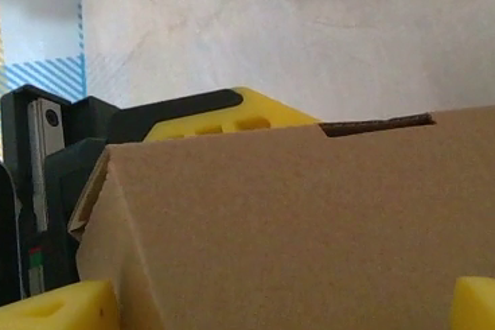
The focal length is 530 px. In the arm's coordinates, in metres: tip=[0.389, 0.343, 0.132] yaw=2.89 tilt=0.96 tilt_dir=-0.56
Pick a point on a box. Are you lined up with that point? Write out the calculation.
Box: pixel (361, 253)
Going straight down, the gripper lands at: (416, 248)
Offset right in the picture ≈ -0.001 m
Offset up in the picture ≈ 0.004 m
Picture right, in the arm's axes = (cos(yaw), sin(yaw)) = (cos(2.89), sin(2.89)) = (-0.969, 0.249)
Picture up, in the arm's axes = (-sin(yaw), cos(yaw)) = (-0.249, -0.969)
Move = offset right × picture right + offset up × picture up = -0.001 × (-0.969, 0.249) + 0.004 × (-0.249, -0.969) = (0.000, -0.004) m
Target = tip + move = (0.389, 0.343) + (0.000, -0.004) = (0.389, 0.339) m
Distance to move = √(0.000² + (-0.004)²) = 0.004 m
Lined up (within 0.02 m)? 0.004 < 0.02, so yes
